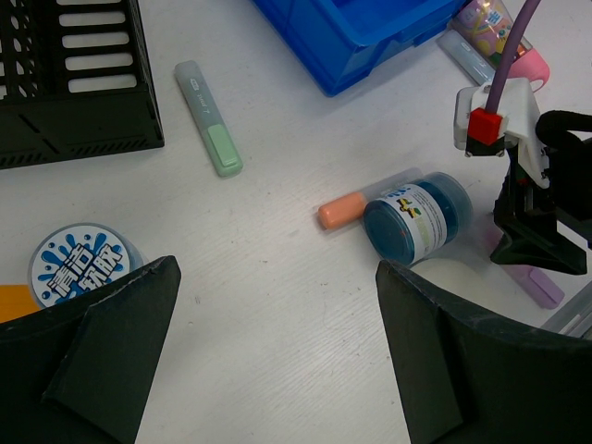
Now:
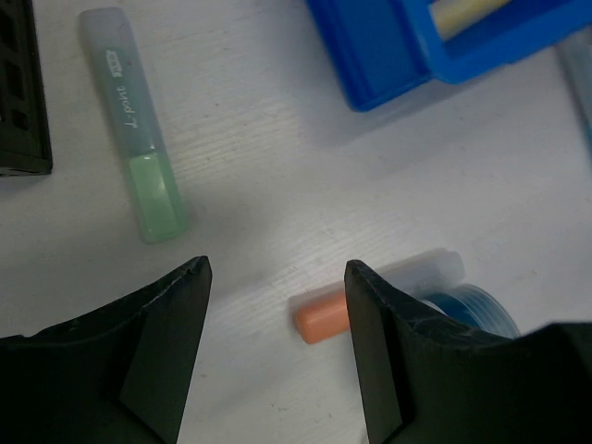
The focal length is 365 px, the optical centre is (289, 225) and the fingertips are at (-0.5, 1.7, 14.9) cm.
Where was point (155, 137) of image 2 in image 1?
[219, 118]
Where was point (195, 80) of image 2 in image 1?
[235, 92]
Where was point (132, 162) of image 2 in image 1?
[209, 128]
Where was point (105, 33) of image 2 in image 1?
[189, 71]
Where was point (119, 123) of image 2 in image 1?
[199, 113]
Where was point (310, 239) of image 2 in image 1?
[317, 170]
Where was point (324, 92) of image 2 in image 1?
[308, 90]
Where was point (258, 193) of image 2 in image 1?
[281, 147]
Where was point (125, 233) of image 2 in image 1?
[207, 174]
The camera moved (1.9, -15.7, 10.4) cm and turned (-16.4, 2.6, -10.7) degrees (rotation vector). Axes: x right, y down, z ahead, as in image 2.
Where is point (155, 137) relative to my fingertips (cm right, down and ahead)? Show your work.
Match in image 1: (219, 118)
Lens distortion: small
Corrected for the turn = (219, 118) rotated by (16.4, -2.6, 10.7) degrees = (225, -26)
Disparity in y = -26 - 137 = -163 px
Pixels from centre = -26 - 225 = -251 px
Depth = (focal length × move down - pixels from centre × move ahead) / disparity = (365 × (-15.7) - (-251) × 10.4) / (-163) = (-5730.5 - (-2610.4)) / (-163) = -3120.1 / (-163) = 19.1 cm
Right of the camera = (x - centre x) × depth / focal length = (155 - 289) × 19.1 / 365 = -7.0 cm
Down from the camera = (y - centre y) × depth / focal length = (137 - 225) × 19.1 / 365 = -4.6 cm
Offset = (right, down, depth) - fingertips = (-7.0, -4.6, 19.1) - (-0.5, 1.7, 14.9) = (-6.5, -6.3, 4.2) cm
Between the fingers? no
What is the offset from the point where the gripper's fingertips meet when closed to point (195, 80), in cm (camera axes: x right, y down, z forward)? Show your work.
Match in image 1: (235, 92)
Lens distortion: small
Corrected for the turn = (235, 92) rotated by (16.4, -2.6, 10.7) degrees = (248, -57)
Disparity in y = -57 - 80 = -137 px
Pixels from centre = -57 - 225 = -282 px
Depth = (focal length × move down - pixels from centre × move ahead) / disparity = (365 × (-15.7) - (-282) × 10.4) / (-137) = (-5730.5 - (-2932.8)) / (-137) = -2797.7 / (-137) = 20.4 cm
Right of the camera = (x - centre x) × depth / focal length = (195 - 289) × 20.4 / 365 = -5.3 cm
Down from the camera = (y - centre y) × depth / focal length = (80 - 225) × 20.4 / 365 = -8.1 cm
Offset = (right, down, depth) - fingertips = (-5.3, -8.1, 20.4) - (-0.5, 1.7, 14.9) = (-4.8, -9.8, 5.5) cm
Between the fingers? no
